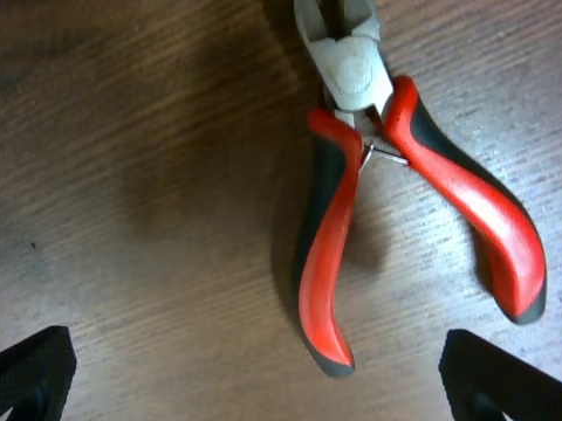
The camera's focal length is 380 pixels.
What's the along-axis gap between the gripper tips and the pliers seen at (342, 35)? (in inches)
0.8 in
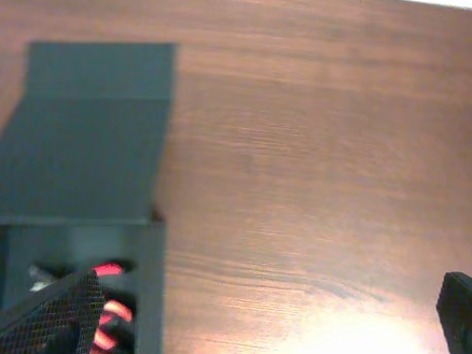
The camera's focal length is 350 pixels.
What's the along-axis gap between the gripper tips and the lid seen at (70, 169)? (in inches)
11.2 in
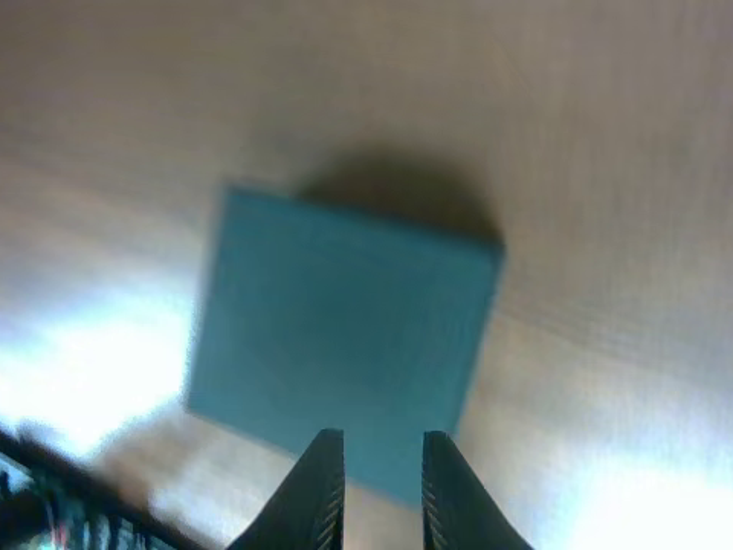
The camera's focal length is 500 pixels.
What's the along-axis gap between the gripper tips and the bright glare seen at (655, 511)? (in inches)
7.2 in
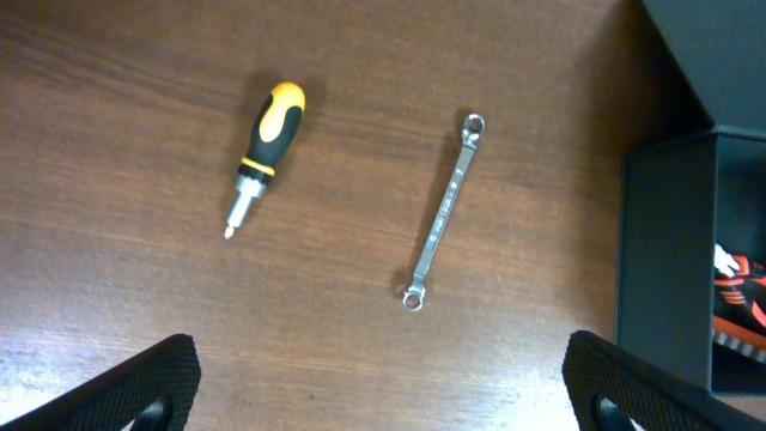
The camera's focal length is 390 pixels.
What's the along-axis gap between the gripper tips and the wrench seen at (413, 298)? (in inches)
7.1 in
